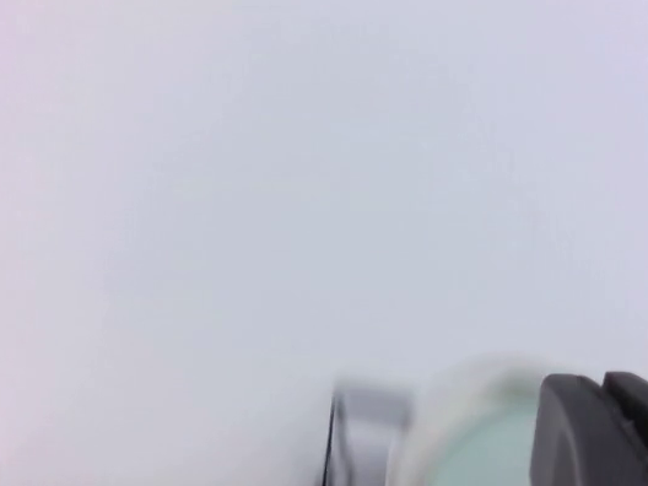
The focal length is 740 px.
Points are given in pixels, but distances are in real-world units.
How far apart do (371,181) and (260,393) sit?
222mm

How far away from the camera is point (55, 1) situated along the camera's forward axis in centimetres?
63.4

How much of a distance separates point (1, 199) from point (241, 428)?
301mm

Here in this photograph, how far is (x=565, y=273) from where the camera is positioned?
67.9 cm

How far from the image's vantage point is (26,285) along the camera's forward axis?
0.671 m

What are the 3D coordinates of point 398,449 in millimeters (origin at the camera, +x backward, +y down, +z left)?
(-697, 194, -69)

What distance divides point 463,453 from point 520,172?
0.819 feet

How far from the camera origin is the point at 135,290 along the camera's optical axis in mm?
673

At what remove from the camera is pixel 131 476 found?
0.694m

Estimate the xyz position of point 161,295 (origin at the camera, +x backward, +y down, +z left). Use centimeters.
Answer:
(-67.5, 4.8, 14.9)

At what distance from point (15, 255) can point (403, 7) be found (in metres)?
0.407

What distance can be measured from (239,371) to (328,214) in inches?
6.62

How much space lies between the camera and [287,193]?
662mm

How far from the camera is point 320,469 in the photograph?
698 millimetres

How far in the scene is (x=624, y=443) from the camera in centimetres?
8.9

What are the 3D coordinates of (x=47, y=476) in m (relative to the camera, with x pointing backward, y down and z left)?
(-0.691, 0.218, 0.258)

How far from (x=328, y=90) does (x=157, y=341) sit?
276 mm

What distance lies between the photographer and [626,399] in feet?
0.333
